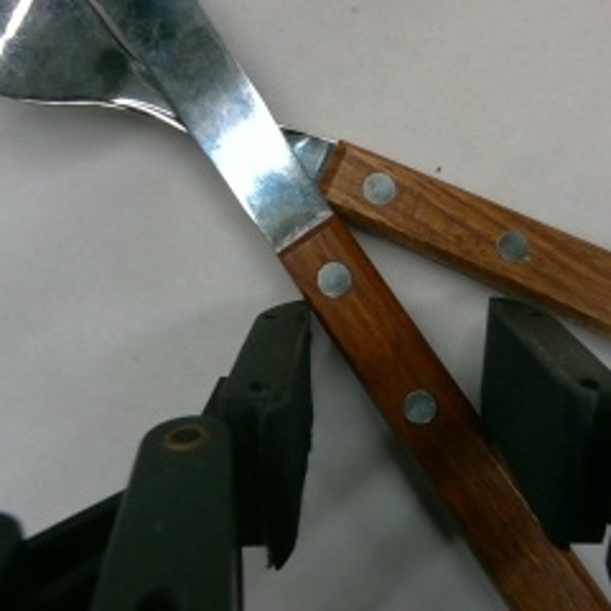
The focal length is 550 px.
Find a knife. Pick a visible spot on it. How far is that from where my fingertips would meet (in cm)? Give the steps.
Where the fingertips would meet: pixel (400, 342), depth: about 11.4 cm
Knife: pixel (164, 31), depth: about 10.0 cm
Ahead = object depth - fingertip depth = 10.0 - 11.4 = -1.4 cm
Right of the fingertips: about -4.4 cm
Down from the fingertips: about -5.7 cm
Total distance = sqrt(ahead^2 + right^2 + down^2) = sqrt((-1.4)^2 + (-4.4)^2 + (-5.7)^2) = 7.3 cm
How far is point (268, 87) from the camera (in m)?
0.113
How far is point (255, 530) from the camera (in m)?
0.068
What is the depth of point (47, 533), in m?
0.060
